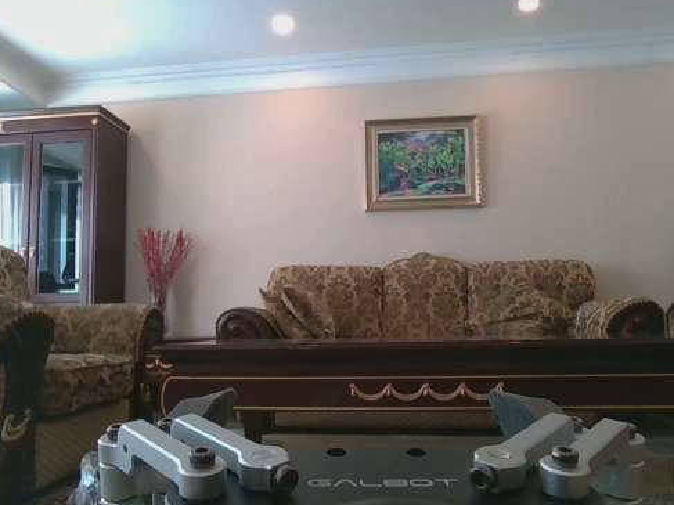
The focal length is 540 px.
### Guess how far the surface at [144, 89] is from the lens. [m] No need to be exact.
Maybe 3.90 m.

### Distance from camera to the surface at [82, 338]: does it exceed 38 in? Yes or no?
yes

